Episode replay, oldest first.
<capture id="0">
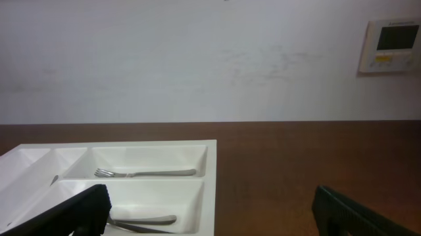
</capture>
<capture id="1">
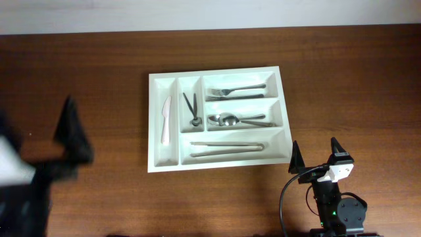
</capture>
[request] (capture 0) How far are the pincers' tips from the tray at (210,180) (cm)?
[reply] roughly 23.8 cm
